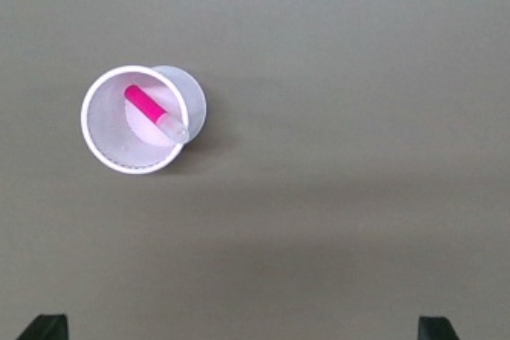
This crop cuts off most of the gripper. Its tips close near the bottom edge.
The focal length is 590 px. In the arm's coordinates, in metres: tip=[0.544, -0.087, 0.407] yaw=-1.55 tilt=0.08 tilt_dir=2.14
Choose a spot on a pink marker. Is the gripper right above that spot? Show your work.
Pink marker: pixel (150, 107)
Spot straight below the gripper: (300, 116)
Gap right in the picture: about -0.130 m
Gap up in the picture: about 0.019 m
Picture right, in the arm's axes = (cos(yaw), sin(yaw)) = (cos(-1.55), sin(-1.55)) = (0.021, -1.000)
Picture up, in the arm's axes = (-sin(yaw), cos(yaw)) = (1.000, 0.021)
Move = gap right * picture right + gap up * picture up = -0.130 * (0.021, -1.000) + 0.019 * (1.000, 0.021) = (0.016, 0.130) m
Goal = tip + move = (0.544, -0.087) + (0.016, 0.130) = (0.560, 0.043) m
Distance to move = sqrt(0.016^2 + 0.130^2) = 0.131 m
Lined up (within 0.02 m)? 0.131 >= 0.02, so no
